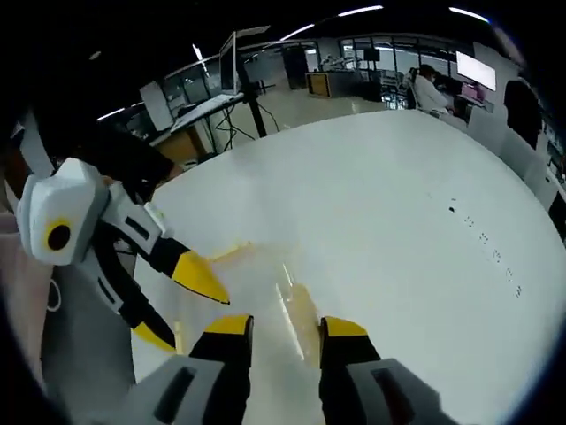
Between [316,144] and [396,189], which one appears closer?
[396,189]

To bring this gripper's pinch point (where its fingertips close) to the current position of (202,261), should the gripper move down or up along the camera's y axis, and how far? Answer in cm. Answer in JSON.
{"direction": "up", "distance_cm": 3.1}

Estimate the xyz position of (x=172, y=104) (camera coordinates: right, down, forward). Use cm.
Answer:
(-301.1, -329.5, 349.7)

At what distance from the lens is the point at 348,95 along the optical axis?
139.93 inches

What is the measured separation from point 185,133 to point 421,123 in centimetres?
176.5

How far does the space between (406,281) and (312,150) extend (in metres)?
0.351

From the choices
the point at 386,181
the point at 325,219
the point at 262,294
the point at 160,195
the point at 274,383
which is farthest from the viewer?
the point at 160,195

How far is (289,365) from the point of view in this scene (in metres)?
0.150

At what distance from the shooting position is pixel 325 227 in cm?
25.7

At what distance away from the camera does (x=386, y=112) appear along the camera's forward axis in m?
0.600

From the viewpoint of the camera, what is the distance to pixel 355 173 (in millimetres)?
326

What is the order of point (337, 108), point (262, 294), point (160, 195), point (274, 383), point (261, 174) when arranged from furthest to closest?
point (337, 108) → point (160, 195) → point (261, 174) → point (262, 294) → point (274, 383)

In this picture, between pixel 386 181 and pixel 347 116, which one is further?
pixel 347 116

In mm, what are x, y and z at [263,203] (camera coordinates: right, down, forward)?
(-35, -41, 316)

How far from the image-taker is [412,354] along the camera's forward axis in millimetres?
124

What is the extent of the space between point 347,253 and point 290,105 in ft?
13.470

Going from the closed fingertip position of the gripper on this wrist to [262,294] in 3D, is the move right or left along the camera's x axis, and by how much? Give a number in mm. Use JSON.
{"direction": "left", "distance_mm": 38}

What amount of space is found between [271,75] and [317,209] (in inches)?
242.25

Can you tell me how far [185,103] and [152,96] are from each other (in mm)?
1013

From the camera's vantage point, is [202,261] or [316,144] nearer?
[202,261]

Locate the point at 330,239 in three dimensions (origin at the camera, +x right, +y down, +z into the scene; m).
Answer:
(0.061, 0.017, 0.242)

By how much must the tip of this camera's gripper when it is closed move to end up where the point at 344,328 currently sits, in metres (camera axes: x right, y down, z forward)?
(0.022, 0.001, -0.038)

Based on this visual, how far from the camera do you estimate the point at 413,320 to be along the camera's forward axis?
149mm

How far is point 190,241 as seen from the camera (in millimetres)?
290

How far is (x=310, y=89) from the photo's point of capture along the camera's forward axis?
387.6 cm

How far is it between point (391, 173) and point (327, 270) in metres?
0.245

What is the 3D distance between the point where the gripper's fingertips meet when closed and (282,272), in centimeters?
9.8
